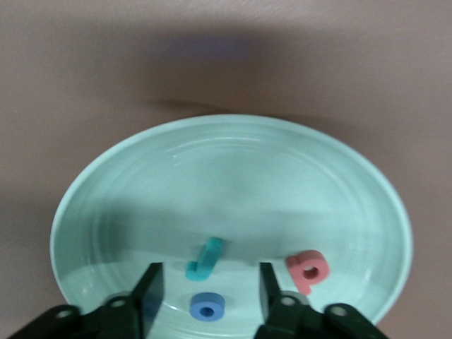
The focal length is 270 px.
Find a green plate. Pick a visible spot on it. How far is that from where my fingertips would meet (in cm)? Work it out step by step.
Where the fingertips would meet: pixel (211, 276), depth ≈ 16.4 cm
Green plate: pixel (233, 155), depth ≈ 13.5 cm
Forward = object depth − fingertip depth = 13.5 − 16.4 = -2.9 cm
Right of the fingertips ≈ 1.3 cm
Down from the fingertips ≈ -7.1 cm
Distance = √(forward² + right² + down²) = √((-2.9)² + 1.3² + (-7.1)²) = 7.8 cm
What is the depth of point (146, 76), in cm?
12.4
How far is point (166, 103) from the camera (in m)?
0.129
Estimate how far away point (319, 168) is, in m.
0.135
